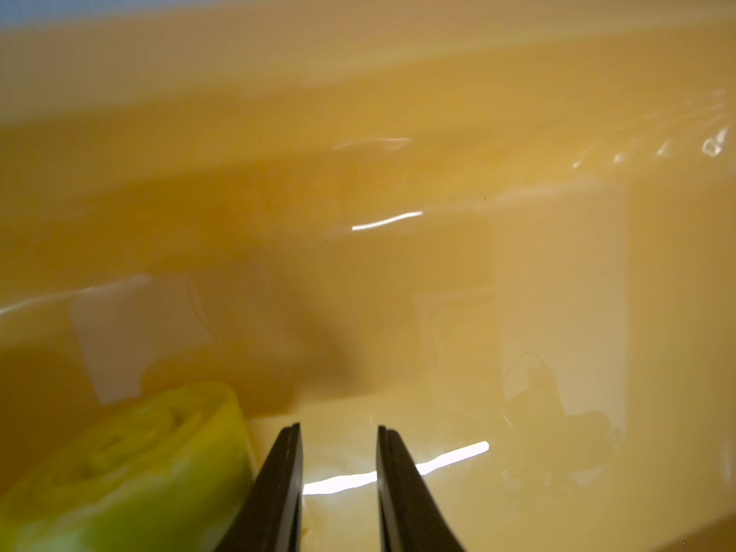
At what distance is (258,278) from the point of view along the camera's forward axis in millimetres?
99

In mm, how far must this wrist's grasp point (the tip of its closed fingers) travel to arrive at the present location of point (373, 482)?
35

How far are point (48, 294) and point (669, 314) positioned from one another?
0.721 ft

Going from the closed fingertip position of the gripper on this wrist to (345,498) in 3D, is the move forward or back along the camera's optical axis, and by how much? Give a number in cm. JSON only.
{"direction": "forward", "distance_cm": 2.2}

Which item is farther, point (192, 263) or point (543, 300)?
point (543, 300)

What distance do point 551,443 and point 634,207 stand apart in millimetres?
92

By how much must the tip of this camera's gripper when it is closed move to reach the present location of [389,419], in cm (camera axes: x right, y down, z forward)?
(1.2, 0.1, 2.1)

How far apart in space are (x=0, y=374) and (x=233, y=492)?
0.250 ft

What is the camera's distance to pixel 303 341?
0.106 meters

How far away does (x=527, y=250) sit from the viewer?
114 millimetres

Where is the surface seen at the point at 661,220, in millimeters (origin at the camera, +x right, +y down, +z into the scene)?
(111, -20, 122)

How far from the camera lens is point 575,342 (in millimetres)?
126

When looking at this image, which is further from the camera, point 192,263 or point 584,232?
point 584,232

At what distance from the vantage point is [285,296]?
0.102 meters

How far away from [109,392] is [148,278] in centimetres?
3.5

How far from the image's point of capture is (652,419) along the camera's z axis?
13.9 centimetres

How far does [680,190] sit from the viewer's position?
0.398 ft

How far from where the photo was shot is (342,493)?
117 mm

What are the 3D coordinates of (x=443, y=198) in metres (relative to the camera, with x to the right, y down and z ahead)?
(0.025, -0.024, 0.105)

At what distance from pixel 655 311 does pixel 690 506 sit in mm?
95

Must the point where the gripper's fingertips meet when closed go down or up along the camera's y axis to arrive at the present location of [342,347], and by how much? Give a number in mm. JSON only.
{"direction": "up", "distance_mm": 26}

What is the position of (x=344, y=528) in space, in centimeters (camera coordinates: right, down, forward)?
(-0.9, 9.1, 12.0)

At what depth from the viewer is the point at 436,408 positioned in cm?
11.9

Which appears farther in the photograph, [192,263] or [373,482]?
[373,482]

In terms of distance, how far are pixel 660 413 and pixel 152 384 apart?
0.199 metres
